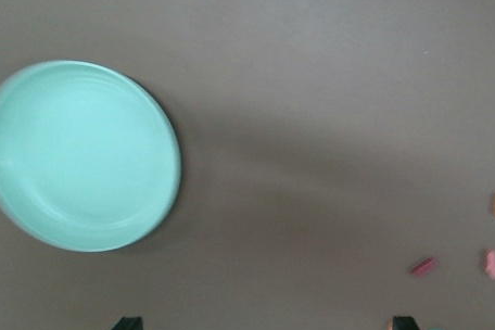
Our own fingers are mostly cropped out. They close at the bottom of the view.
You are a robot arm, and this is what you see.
the plate at column 80, row 161 separation from fingertips: 359 mm.
